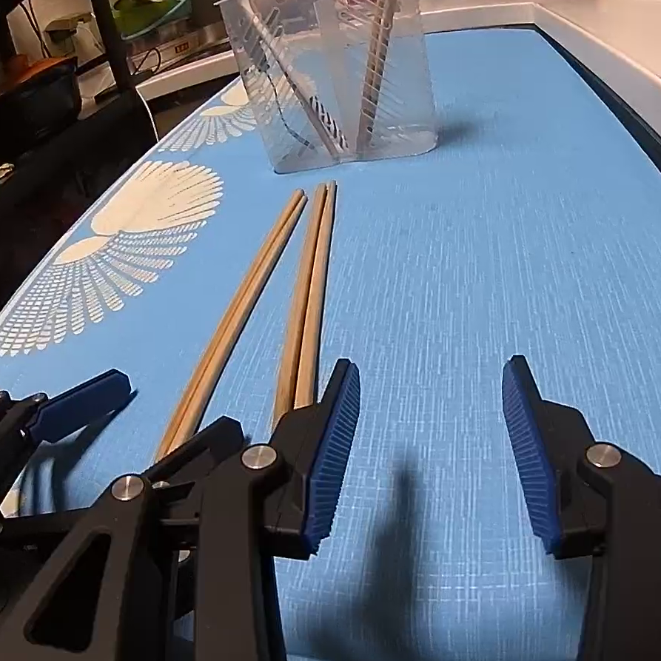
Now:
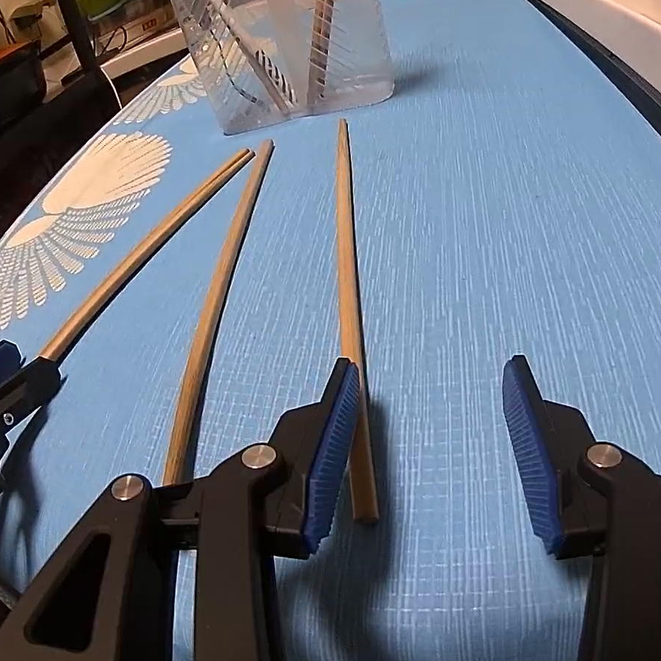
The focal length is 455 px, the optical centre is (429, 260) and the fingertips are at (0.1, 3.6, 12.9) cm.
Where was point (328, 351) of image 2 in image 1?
[396, 380]
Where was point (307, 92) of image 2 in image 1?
[357, 138]
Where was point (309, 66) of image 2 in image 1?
[359, 114]
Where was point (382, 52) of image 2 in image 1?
[428, 105]
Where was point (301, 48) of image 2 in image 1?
[353, 97]
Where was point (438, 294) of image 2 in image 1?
[491, 335]
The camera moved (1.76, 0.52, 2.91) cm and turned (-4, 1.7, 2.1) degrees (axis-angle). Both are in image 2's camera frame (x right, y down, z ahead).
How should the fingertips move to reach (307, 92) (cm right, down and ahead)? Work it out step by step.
In image 1: (357, 138)
Lens distortion: too large to triangulate
Estimated depth ≈ 29.7 cm
Right of the camera ≈ -8.6 cm
Down from the camera ≈ -11.9 cm
Offset = (right, down, depth) − fingertips = (-8.6, -11.9, 29.7) − (0.1, 3.6, 12.9) = (-8.7, -15.5, 16.8) cm
Between the fingers? no
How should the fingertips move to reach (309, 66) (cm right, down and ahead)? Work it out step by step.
In image 1: (359, 114)
Lens distortion: too large to triangulate
Estimated depth ≈ 28.7 cm
Right of the camera ≈ -8.3 cm
Down from the camera ≈ -13.5 cm
Offset = (right, down, depth) − fingertips = (-8.3, -13.5, 28.7) − (0.1, 3.6, 12.9) = (-8.4, -17.1, 15.8) cm
Between the fingers? no
